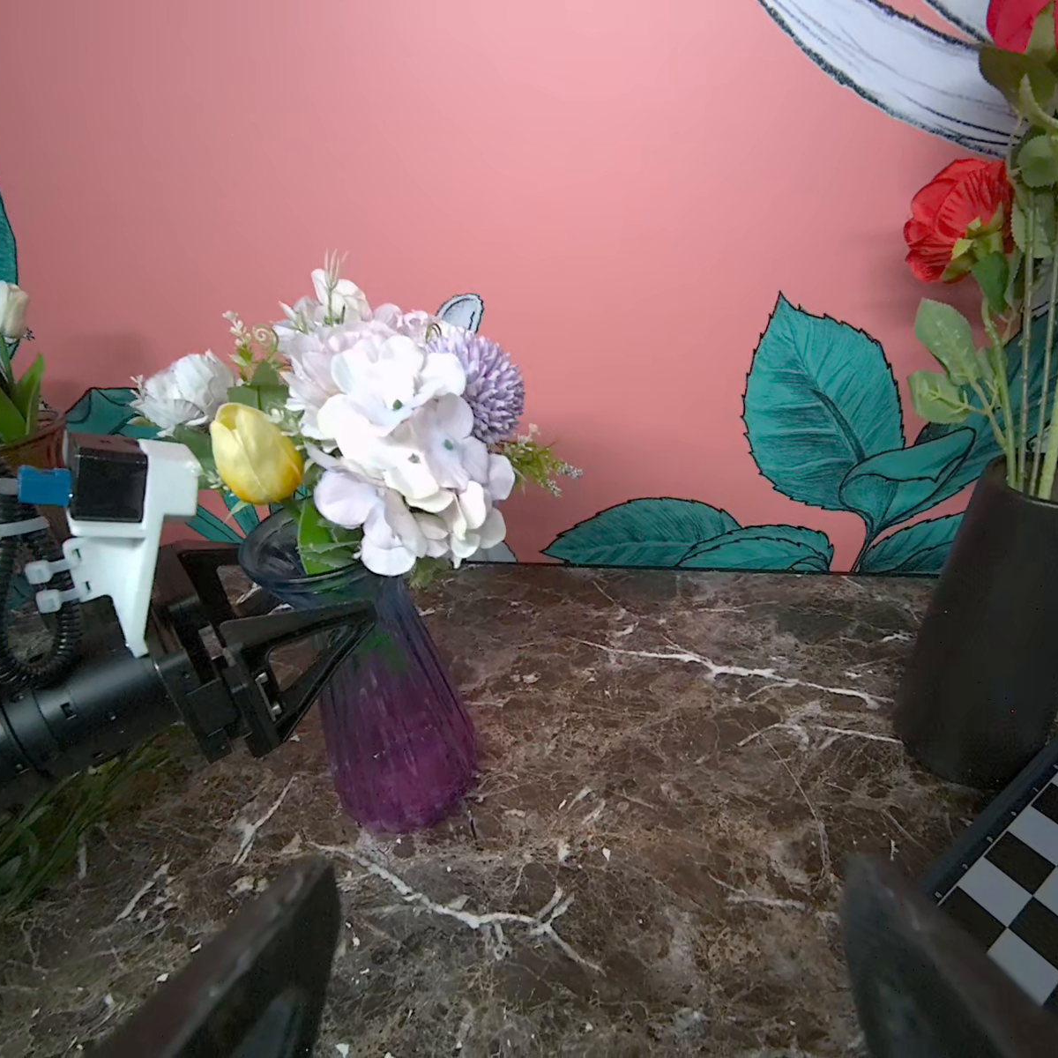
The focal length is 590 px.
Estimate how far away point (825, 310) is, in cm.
55.9
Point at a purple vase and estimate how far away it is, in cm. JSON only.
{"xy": [396, 721], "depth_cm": 38.7}
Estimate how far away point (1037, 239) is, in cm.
36.4
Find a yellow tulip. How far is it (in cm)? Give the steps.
Position in the image: (261, 465)
Edge pixels: (224, 482), (278, 428)
Apparent size = √((278 - 224)² + (482 - 428)²) = 76 px
Real size ≈ 3.2 cm
Distance from the camera = focal length · real size / apparent size = 590 · 3.2 / 76 = 24.8 cm
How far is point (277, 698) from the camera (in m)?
0.303
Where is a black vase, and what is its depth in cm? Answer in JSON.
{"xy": [1013, 600], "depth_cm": 36.3}
